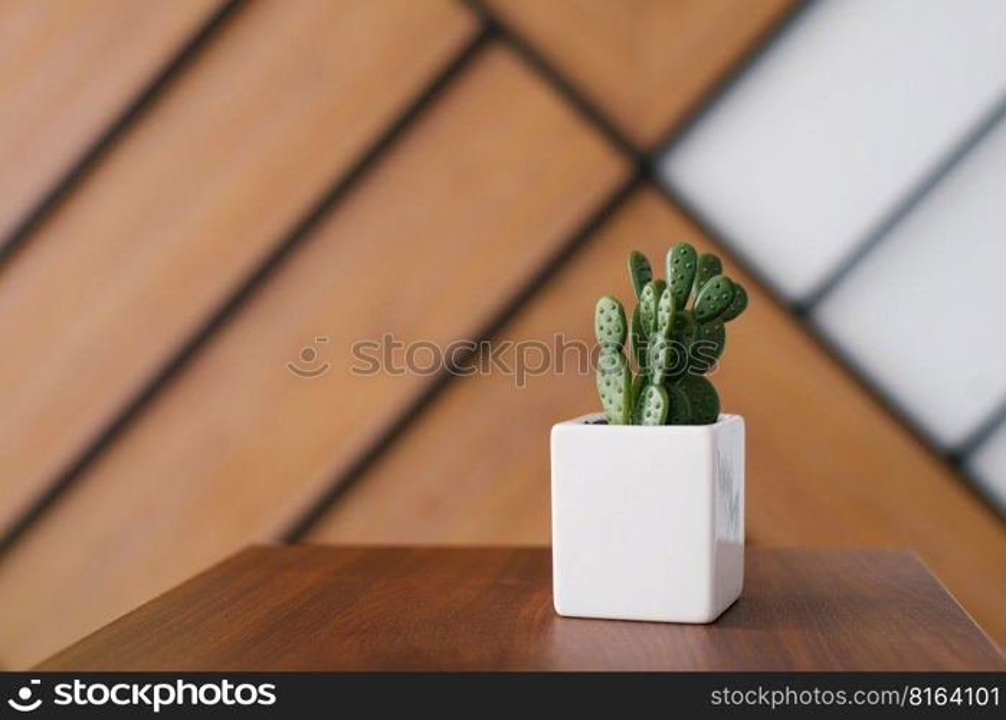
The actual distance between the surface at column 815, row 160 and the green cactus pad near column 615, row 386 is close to 25.5 cm.
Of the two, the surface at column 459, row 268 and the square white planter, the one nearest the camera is the square white planter.
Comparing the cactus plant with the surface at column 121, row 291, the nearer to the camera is the cactus plant.
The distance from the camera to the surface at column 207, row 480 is 93.2 cm.
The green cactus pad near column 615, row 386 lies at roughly 68.9 cm from the camera.
